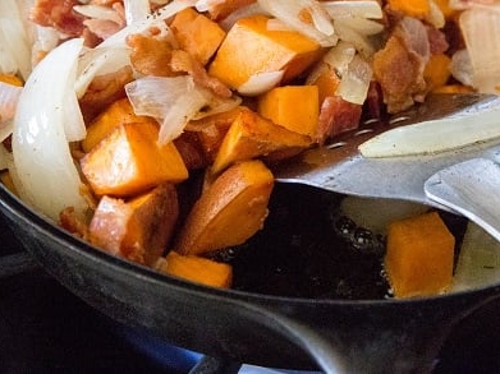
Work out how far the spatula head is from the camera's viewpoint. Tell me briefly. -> About 17.4in from the camera.
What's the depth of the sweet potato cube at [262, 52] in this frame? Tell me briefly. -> 17.9in from the camera.
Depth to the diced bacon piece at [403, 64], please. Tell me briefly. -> Roughly 18.7in.
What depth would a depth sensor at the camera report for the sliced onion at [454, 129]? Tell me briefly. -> Maybe 17.7in.
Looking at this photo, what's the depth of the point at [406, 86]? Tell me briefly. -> Approximately 18.7in.
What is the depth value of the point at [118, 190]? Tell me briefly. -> Approximately 17.0in.
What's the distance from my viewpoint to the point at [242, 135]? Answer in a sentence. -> It's about 17.3in away.
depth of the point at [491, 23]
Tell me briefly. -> Estimated at 19.9in.
